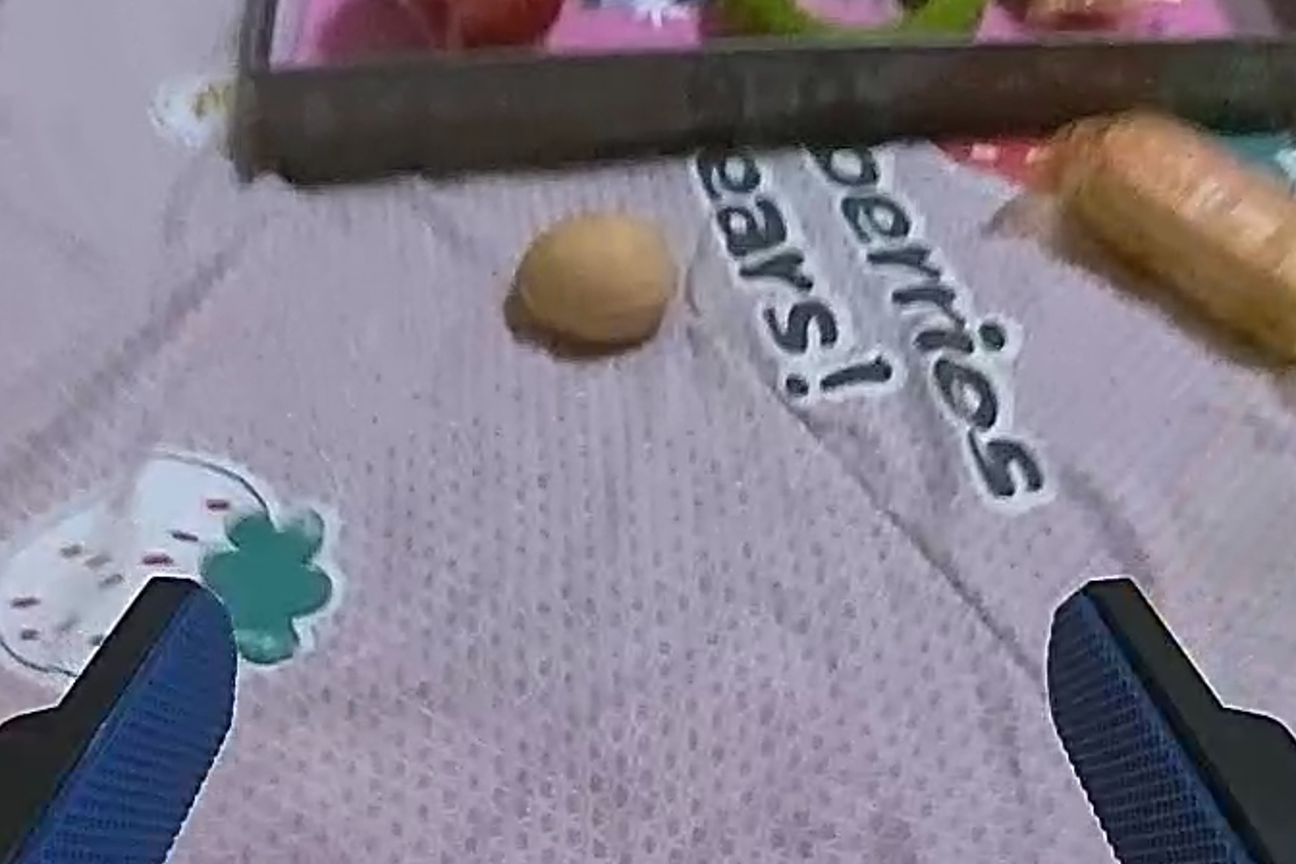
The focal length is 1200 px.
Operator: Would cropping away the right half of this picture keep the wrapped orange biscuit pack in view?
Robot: no
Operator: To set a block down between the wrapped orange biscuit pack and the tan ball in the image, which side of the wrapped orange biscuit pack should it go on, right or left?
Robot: left
